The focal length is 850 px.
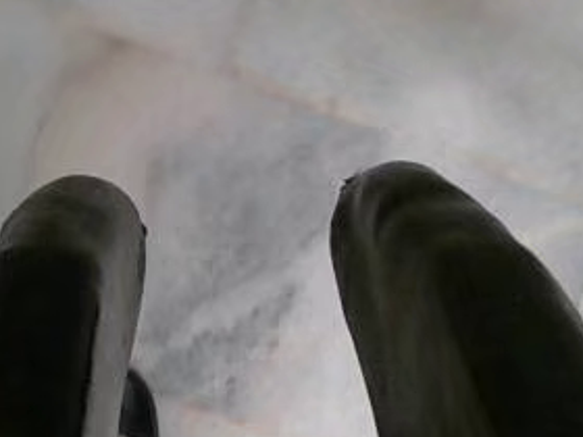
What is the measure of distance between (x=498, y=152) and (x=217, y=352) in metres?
0.27

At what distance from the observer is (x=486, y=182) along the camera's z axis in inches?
26.50

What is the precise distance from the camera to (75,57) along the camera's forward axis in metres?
0.65

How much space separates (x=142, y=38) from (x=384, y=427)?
59.8 centimetres

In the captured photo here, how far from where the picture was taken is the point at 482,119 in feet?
2.22

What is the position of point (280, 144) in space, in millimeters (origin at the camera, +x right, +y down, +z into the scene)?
(-12, -57, 659)

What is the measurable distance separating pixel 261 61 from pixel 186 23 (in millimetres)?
65

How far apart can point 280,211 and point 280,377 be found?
5.09 inches

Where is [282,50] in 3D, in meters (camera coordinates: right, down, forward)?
(-0.010, -0.129, 0.664)

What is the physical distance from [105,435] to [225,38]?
1.974 ft

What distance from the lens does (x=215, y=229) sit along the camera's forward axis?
0.65 metres

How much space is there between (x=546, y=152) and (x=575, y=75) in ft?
0.21

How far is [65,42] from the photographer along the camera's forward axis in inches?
25.51

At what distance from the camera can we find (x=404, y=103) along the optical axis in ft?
2.20

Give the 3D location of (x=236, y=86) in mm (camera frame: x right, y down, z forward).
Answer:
(-46, -102, 659)

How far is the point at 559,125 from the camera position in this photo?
68.1 centimetres

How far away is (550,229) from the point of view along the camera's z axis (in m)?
0.68

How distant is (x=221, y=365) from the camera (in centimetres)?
64.4
